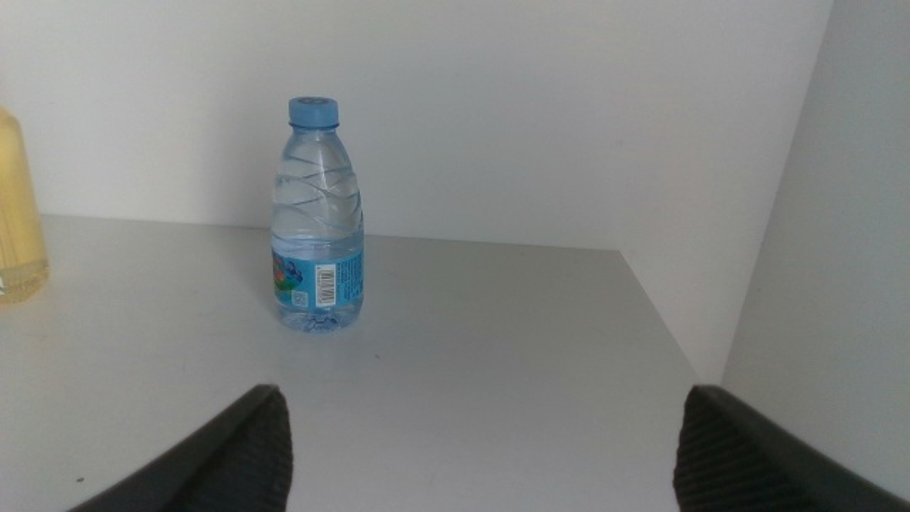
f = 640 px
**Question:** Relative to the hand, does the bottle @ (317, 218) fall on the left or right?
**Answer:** Left.

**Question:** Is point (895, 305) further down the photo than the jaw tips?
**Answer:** No.

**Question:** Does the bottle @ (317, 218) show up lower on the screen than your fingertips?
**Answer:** No.

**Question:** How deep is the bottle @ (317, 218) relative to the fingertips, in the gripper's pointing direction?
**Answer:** 34.0 cm.

